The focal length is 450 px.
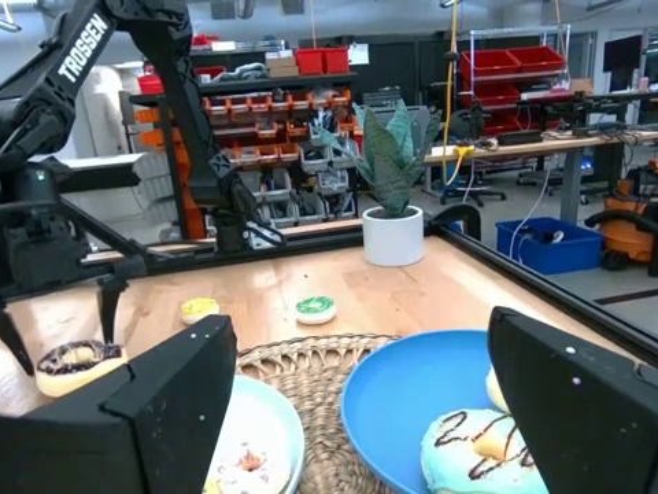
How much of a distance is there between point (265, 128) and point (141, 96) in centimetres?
84.1

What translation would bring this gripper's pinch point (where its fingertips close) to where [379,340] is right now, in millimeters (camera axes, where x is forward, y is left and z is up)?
(350, -42, -78)

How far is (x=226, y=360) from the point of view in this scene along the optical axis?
9.4 centimetres

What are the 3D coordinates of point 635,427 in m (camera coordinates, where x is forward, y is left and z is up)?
(0.064, -0.044, -0.026)

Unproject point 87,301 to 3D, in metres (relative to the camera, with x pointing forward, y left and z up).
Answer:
(0.634, 0.351, -0.079)

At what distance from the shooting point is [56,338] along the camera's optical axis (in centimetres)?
52.5

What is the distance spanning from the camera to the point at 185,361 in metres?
0.075

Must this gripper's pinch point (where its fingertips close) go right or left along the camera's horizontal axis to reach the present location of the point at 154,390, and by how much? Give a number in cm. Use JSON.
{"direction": "left", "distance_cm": 3.4}

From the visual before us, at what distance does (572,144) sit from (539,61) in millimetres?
1488

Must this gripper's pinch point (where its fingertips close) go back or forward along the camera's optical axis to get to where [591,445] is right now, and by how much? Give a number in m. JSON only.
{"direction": "back", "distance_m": 0.037}

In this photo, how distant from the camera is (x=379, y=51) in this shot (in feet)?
12.920

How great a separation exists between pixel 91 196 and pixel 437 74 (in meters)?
3.083

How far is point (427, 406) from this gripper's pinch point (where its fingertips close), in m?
0.265

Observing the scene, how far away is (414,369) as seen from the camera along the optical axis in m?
0.378

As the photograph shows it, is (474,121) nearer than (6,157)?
No

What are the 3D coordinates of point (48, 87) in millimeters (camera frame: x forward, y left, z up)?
(425, 273, 156)

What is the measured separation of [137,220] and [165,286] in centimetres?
238.5

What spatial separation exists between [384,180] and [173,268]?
0.368 meters

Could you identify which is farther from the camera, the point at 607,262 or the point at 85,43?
the point at 607,262

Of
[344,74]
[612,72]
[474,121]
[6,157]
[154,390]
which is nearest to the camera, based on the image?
[154,390]

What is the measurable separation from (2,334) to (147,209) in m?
2.570

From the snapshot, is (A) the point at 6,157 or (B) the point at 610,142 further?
(B) the point at 610,142

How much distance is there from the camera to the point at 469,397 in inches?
13.76

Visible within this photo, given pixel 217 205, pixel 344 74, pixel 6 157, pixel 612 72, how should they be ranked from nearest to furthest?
pixel 6 157 → pixel 217 205 → pixel 344 74 → pixel 612 72

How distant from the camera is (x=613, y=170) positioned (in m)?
2.867

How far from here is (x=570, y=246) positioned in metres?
2.606

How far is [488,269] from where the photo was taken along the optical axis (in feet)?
2.057
